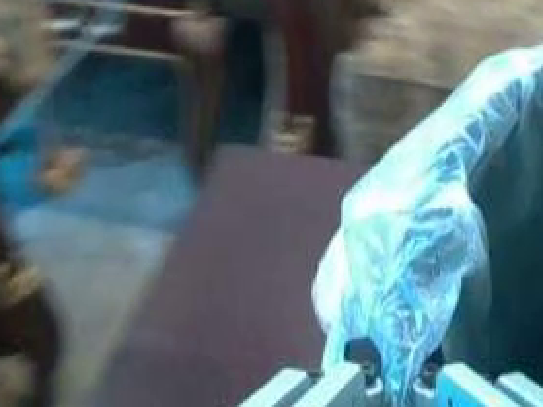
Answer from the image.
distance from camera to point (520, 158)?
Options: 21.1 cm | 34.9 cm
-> 21.1 cm
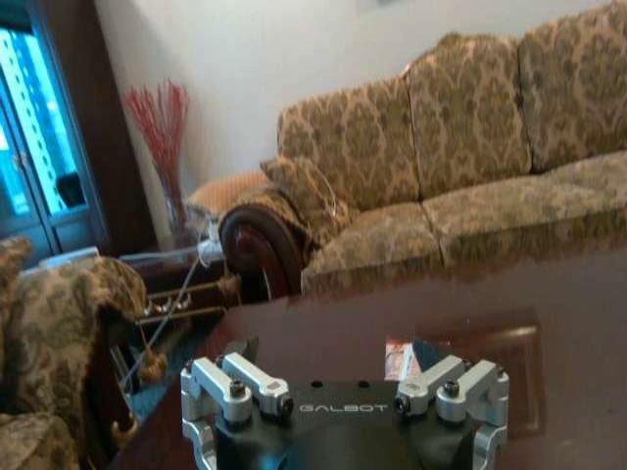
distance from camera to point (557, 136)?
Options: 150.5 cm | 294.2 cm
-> 150.5 cm
